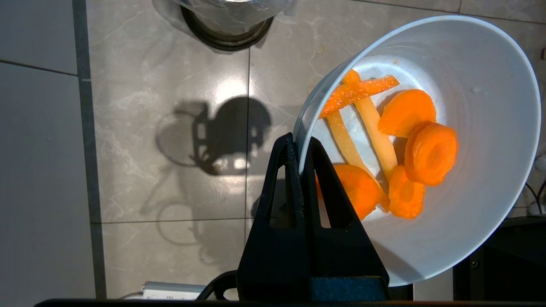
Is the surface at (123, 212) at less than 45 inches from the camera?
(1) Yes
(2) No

(1)

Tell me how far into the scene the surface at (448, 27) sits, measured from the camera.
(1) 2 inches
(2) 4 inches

(2)

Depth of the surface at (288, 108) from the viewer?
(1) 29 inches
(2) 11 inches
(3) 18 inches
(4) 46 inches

(1)

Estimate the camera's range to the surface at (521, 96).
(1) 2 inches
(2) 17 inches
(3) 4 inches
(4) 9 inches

(3)

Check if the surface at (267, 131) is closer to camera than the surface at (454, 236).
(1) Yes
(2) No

(2)

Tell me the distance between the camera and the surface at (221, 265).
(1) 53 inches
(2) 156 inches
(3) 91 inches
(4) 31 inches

(4)

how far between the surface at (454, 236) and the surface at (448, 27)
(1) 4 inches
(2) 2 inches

(1)

